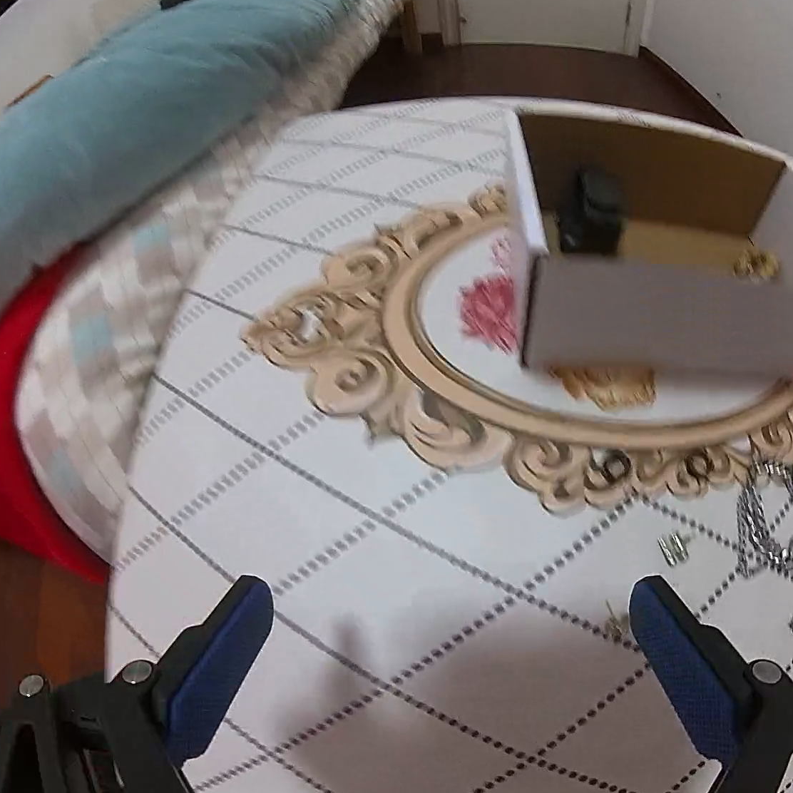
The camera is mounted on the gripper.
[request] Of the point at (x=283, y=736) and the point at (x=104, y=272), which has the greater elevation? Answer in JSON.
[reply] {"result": "point at (x=104, y=272)"}
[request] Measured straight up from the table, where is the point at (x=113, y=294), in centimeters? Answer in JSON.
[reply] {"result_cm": 2.4}
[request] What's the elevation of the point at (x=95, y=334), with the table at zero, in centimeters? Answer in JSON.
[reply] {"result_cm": 2.2}
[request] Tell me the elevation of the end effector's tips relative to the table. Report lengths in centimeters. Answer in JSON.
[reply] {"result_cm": 3.7}
